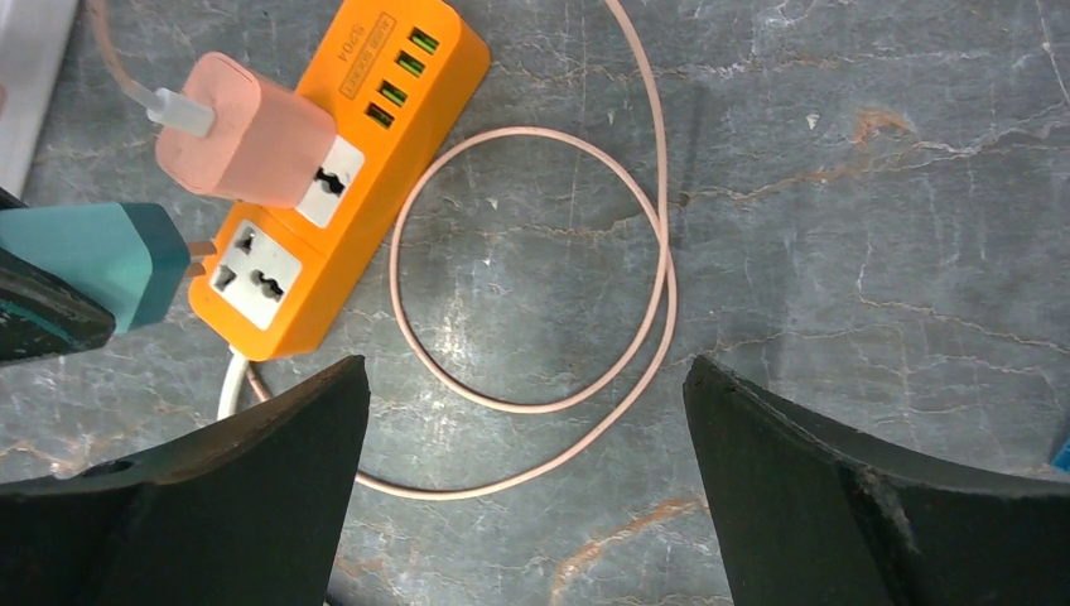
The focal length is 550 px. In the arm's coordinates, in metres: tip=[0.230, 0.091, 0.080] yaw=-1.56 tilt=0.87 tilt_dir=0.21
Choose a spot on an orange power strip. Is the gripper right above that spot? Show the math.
Orange power strip: pixel (399, 66)
Going straight down, the gripper lands at: (570, 338)
Error right in the picture ≈ -0.058 m
Error up in the picture ≈ 0.103 m
Picture right, in the arm's axes = (cos(yaw), sin(yaw)) = (cos(-1.56), sin(-1.56)) = (0.011, -1.000)
Picture up, in the arm's axes = (-sin(yaw), cos(yaw)) = (1.000, 0.011)
Move = error right × picture right + error up × picture up = -0.058 × (0.011, -1.000) + 0.103 × (1.000, 0.011) = (0.102, 0.059) m
New position = tip + move = (0.230, 0.091) + (0.102, 0.059) = (0.332, 0.150) m
Distance to move = √(0.102² + 0.059²) = 0.118 m
Lined up (within 0.02 m)? 0.118 ≥ 0.02, so no
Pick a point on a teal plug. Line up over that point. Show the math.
Teal plug: pixel (109, 246)
Going straight down, the gripper lands at: (570, 338)
Error right in the picture ≈ -0.121 m
Error up in the picture ≈ 0.034 m
Picture right, in the arm's axes = (cos(yaw), sin(yaw)) = (cos(-1.56), sin(-1.56)) = (0.011, -1.000)
Picture up, in the arm's axes = (-sin(yaw), cos(yaw)) = (1.000, 0.011)
Move = error right × picture right + error up × picture up = -0.121 × (0.011, -1.000) + 0.034 × (1.000, 0.011) = (0.033, 0.121) m
New position = tip + move = (0.230, 0.091) + (0.033, 0.121) = (0.263, 0.212) m
Distance to move = √(0.033² + 0.121²) = 0.125 m
Lined up before the move (within 0.02 m)? 0.125 ≥ 0.02, so no
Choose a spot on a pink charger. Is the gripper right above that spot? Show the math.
Pink charger: pixel (254, 160)
Going straight down, the gripper lands at: (570, 338)
Error right in the picture ≈ -0.094 m
Error up in the picture ≈ 0.063 m
Picture right, in the arm's axes = (cos(yaw), sin(yaw)) = (cos(-1.56), sin(-1.56)) = (0.011, -1.000)
Picture up, in the arm's axes = (-sin(yaw), cos(yaw)) = (1.000, 0.011)
Move = error right × picture right + error up × picture up = -0.094 × (0.011, -1.000) + 0.063 × (1.000, 0.011) = (0.062, 0.095) m
New position = tip + move = (0.230, 0.091) + (0.062, 0.095) = (0.292, 0.186) m
Distance to move = √(0.062² + 0.095²) = 0.113 m
Lined up (within 0.02 m)? 0.113 ≥ 0.02, so no
